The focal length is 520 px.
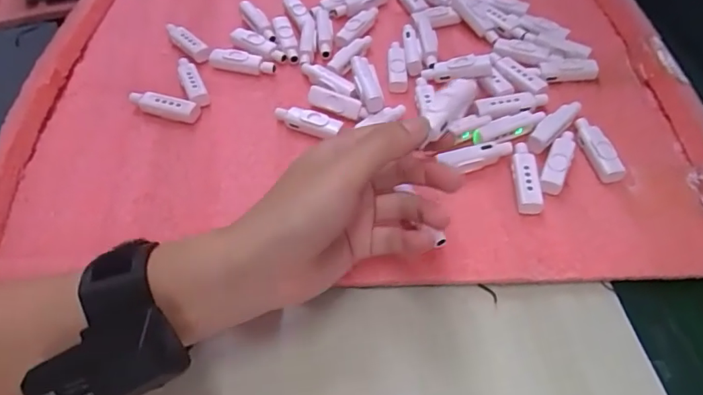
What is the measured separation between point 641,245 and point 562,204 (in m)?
0.054

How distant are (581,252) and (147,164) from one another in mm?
308

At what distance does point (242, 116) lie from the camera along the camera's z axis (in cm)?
41.5

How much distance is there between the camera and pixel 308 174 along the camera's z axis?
265 mm

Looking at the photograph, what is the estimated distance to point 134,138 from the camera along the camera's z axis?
0.405 metres

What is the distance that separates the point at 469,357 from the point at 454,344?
0.037ft

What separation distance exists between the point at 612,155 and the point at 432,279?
15.7 centimetres

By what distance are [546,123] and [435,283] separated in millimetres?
154

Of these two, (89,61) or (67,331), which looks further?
(89,61)

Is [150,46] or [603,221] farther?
[150,46]

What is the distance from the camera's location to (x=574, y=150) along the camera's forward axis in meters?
0.373

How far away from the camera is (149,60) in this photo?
463 mm

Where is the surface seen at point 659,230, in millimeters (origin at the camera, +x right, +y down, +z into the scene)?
(202, 22, 337)

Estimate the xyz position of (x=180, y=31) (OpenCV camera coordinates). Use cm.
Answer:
(-14.9, -14.4, 46.1)

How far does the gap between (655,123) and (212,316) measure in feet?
1.161

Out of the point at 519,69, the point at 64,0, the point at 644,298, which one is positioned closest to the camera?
the point at 644,298

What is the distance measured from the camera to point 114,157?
0.395m

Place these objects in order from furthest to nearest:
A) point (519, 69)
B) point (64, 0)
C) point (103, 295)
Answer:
1. point (64, 0)
2. point (519, 69)
3. point (103, 295)

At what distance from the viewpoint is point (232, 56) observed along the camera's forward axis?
444mm

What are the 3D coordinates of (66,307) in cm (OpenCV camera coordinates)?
(-14.3, 5.5, 26.3)

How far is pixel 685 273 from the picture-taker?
0.321m

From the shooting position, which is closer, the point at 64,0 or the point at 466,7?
the point at 466,7

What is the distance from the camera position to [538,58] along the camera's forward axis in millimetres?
439
